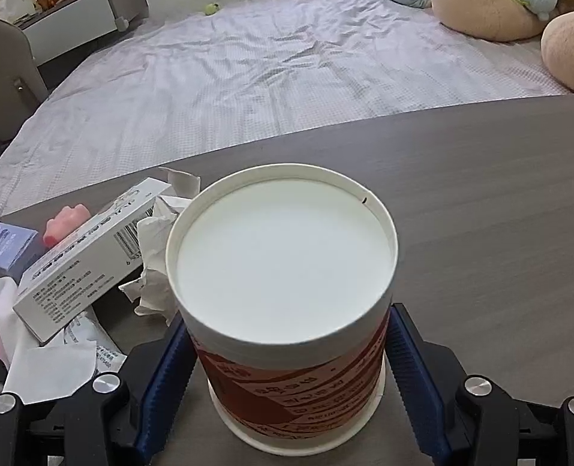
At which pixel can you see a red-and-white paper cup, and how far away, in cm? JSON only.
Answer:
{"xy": [283, 273], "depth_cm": 7.9}

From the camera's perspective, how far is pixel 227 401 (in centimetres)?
10.0

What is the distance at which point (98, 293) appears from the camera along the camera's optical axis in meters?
0.197

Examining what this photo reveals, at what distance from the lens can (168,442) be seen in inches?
6.33

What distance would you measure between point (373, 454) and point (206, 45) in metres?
1.012

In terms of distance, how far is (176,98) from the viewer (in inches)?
26.50

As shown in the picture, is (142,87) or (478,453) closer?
(478,453)

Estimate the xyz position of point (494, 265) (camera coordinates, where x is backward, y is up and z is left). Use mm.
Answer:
(-195, -20, -124)

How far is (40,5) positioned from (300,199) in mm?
1912

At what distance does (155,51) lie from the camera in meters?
0.978

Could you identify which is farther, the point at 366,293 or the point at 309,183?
the point at 309,183

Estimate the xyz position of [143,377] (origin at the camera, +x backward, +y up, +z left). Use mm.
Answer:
(-78, -34, 34)

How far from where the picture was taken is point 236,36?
0.903 metres

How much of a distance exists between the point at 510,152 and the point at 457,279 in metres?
0.143

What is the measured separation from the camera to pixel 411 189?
0.251 metres

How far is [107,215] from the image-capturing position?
22.5 centimetres

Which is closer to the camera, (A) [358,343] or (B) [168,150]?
(A) [358,343]

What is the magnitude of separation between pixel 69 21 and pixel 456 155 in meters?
1.454
